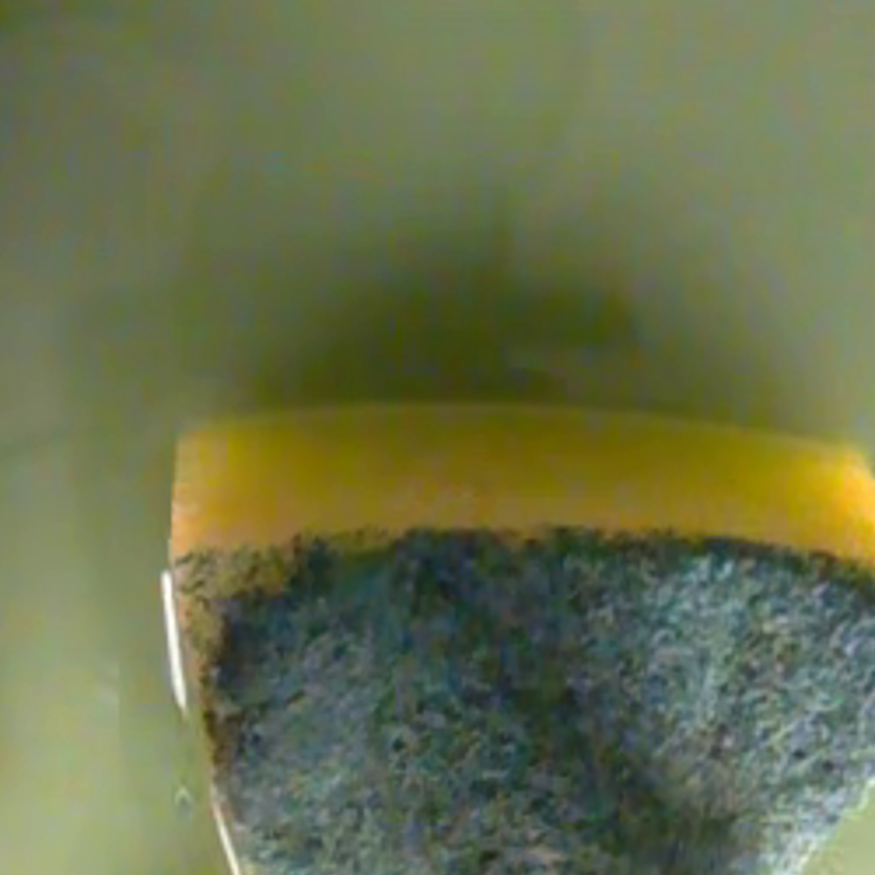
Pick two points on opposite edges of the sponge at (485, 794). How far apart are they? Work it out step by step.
Real size: about 4.6 cm
Edge pixels: (215, 794), (859, 794)
Apparent size = 859 - 215 = 644 px
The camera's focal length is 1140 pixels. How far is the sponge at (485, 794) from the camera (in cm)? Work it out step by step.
Distance from the camera = focal length * real size / apparent size = 1140 * 4.6 / 644 = 8.1 cm
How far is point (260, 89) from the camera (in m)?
0.084
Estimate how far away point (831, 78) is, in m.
0.085
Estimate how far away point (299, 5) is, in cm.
8.2
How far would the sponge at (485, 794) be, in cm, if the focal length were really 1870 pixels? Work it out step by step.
Distance from the camera = focal length * real size / apparent size = 1870 * 4.6 / 644 = 13.4 cm
